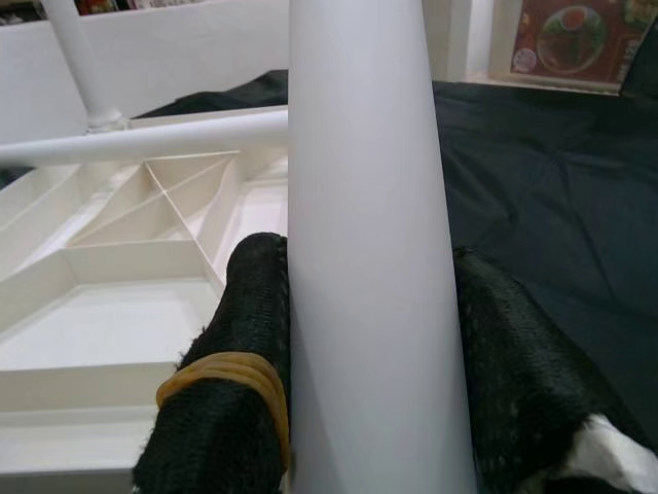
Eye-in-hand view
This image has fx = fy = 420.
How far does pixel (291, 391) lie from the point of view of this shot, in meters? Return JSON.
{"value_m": 0.072}
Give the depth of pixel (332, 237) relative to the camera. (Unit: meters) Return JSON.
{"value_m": 0.075}
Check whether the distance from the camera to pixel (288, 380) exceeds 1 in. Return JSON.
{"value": true}
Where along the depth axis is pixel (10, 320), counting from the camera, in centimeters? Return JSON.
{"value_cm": 25.0}
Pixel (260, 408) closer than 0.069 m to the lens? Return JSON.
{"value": true}
